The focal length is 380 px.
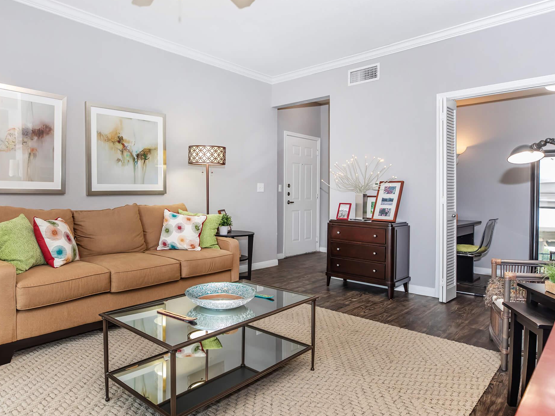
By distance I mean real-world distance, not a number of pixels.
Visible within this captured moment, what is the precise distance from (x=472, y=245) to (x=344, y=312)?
2.65 meters

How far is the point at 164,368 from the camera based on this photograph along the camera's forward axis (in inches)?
78.0

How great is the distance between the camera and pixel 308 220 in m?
6.75

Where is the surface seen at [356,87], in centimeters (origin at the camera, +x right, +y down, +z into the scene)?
(94, -145, 466)

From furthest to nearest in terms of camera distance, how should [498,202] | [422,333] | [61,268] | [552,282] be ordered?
[498,202] > [422,333] > [61,268] > [552,282]

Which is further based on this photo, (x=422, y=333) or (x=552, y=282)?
(x=422, y=333)

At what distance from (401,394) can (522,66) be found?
316 cm

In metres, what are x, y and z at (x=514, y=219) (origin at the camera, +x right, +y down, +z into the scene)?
(2.99, 0.15, 5.10)

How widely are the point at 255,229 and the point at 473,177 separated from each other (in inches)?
120

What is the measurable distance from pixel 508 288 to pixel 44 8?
4.11 meters

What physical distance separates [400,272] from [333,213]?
113 centimetres

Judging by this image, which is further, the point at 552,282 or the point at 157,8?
the point at 157,8

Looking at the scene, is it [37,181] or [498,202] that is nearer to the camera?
[37,181]

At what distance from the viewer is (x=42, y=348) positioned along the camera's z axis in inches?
97.1

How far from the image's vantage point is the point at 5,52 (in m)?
2.92

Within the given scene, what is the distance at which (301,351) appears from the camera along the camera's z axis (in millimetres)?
2258

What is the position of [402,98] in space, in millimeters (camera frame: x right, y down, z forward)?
(1368, -1215, 4329)

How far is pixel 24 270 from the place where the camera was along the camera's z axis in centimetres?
243

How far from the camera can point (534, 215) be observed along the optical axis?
195 inches

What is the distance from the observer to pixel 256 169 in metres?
5.24

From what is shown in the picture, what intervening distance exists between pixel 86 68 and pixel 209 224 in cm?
190

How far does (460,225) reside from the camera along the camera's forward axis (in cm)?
474

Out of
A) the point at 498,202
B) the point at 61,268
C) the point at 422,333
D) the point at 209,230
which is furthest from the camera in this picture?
the point at 498,202
